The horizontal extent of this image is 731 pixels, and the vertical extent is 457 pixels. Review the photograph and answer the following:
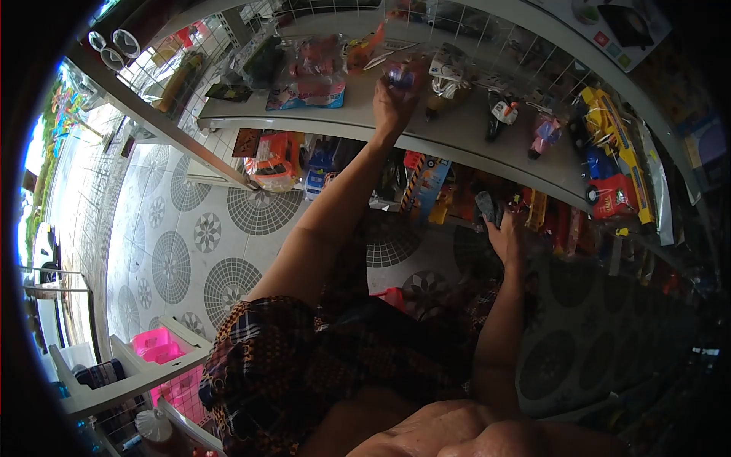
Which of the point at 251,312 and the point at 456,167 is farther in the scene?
the point at 456,167

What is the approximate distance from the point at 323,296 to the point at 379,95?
377 millimetres

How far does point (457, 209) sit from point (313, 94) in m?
0.546

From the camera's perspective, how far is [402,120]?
0.370 meters

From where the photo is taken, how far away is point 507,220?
0.345 metres

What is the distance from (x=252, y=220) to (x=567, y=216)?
115.1 centimetres

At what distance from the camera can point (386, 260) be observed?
33.55 inches

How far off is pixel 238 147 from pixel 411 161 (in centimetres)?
47.3

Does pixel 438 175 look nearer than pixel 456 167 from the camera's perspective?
Yes

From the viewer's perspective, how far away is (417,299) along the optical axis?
0.820 m

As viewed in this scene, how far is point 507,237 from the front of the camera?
13.30 inches

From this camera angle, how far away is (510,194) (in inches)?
25.55

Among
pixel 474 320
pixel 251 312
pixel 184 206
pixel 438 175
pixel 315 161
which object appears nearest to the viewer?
pixel 251 312

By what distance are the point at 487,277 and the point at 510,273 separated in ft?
1.503

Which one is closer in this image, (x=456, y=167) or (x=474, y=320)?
(x=474, y=320)

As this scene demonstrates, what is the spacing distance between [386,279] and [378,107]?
2.020 ft

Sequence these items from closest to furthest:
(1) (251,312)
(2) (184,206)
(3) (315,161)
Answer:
(1) (251,312) → (3) (315,161) → (2) (184,206)

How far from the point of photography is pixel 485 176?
0.681m

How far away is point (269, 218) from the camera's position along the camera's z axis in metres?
0.867

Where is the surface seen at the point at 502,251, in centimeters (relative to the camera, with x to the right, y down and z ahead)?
(20.2, 2.8, 34.6)

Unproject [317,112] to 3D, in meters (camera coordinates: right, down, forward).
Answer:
(-0.126, -0.254, 0.431)

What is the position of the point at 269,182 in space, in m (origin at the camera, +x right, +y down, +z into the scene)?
(-0.338, -0.161, 0.667)

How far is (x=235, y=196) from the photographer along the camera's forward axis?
0.879 metres
